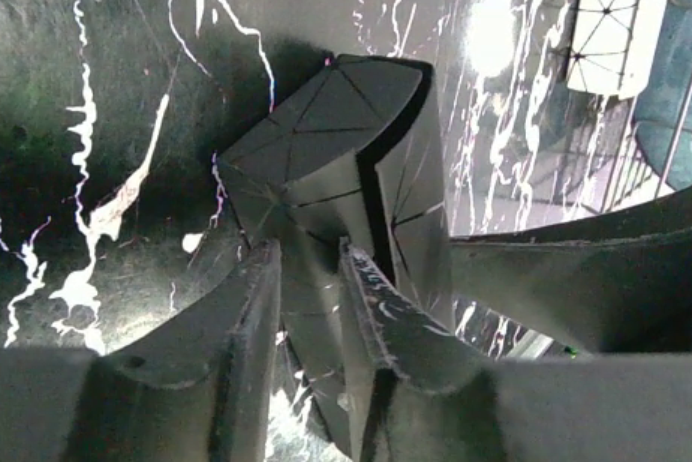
From the fingertips, the distance to the case located at (345, 140) comes to 3 cm.
